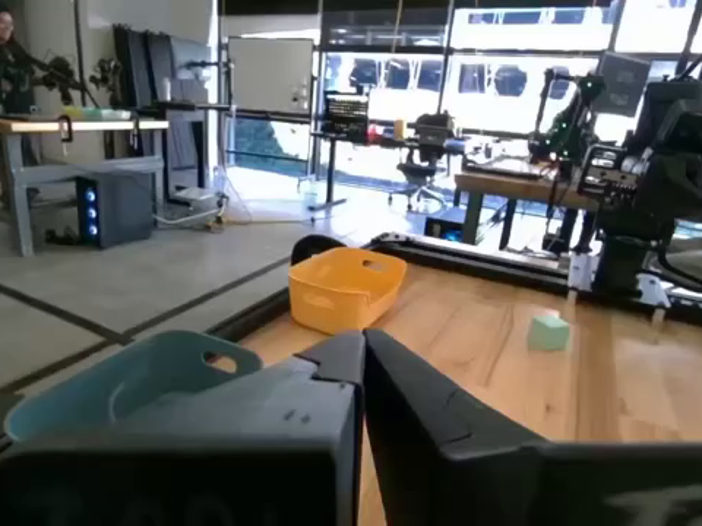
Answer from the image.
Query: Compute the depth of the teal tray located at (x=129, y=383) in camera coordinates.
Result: 1ft.
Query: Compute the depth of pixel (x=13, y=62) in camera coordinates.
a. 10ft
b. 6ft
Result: a
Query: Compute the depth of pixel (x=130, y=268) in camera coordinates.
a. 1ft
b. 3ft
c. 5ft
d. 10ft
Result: d
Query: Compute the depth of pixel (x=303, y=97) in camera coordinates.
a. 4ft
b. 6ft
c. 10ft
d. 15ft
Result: d
